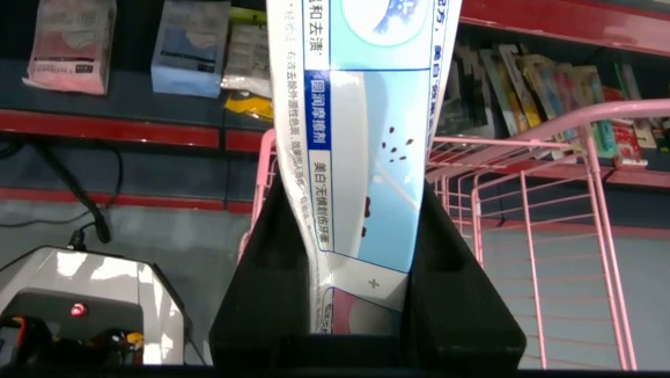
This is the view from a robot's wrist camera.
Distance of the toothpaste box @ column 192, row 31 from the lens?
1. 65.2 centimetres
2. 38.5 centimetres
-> 1.
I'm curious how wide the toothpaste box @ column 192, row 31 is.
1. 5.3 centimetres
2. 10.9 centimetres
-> 2.
